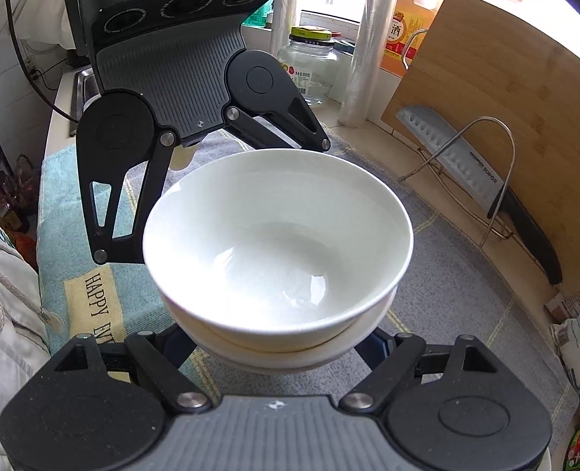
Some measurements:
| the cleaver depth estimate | 27.8 centimetres |
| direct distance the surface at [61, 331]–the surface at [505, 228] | 47.2 centimetres |
